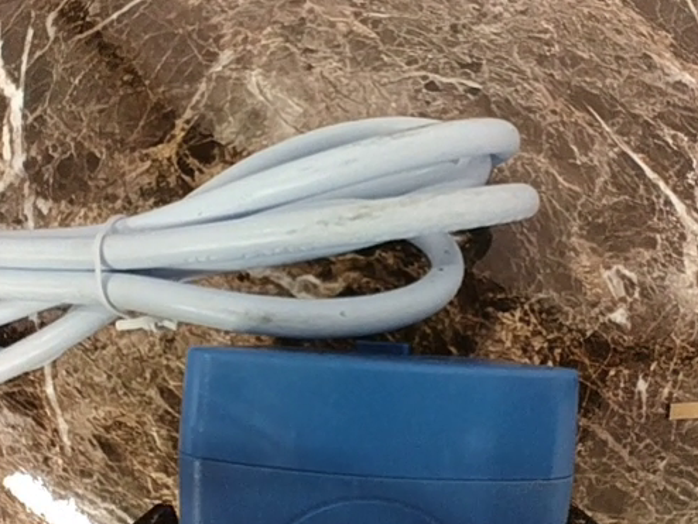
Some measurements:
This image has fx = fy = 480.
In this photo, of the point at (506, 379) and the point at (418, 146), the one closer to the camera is the point at (506, 379).
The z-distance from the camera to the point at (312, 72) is 0.135 m.
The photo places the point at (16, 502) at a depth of 0.119 m.
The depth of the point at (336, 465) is 0.060 m.
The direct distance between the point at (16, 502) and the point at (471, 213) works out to 0.161 m.
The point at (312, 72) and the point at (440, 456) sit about 0.114 m from each other.
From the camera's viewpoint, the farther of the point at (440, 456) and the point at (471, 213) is the point at (471, 213).
